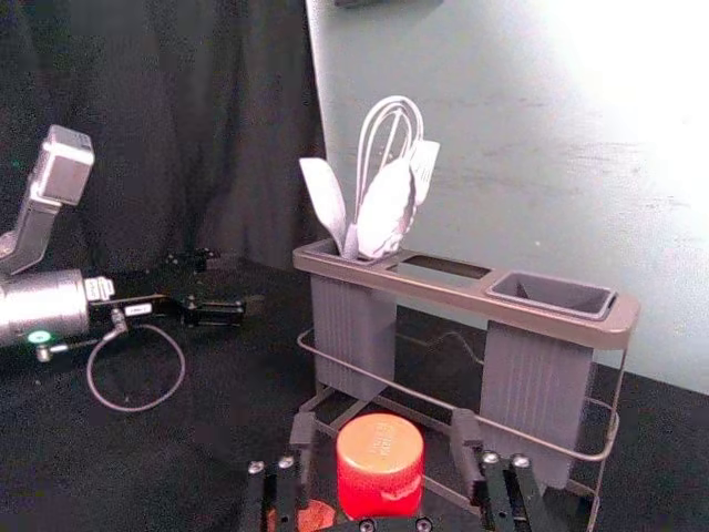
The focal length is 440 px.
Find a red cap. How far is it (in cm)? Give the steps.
Location: (380, 446)
Endpoints: (338, 466), (422, 466)
Apparent size = 422 − 338 = 84 px
Physical size ≈ 2.8 cm
Distance from the camera = focal length × physical size / apparent size = 440 × 2.8 / 84 = 14.7 cm
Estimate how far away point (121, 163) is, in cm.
77.8
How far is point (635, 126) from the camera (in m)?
0.653
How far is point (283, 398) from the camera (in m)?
0.429
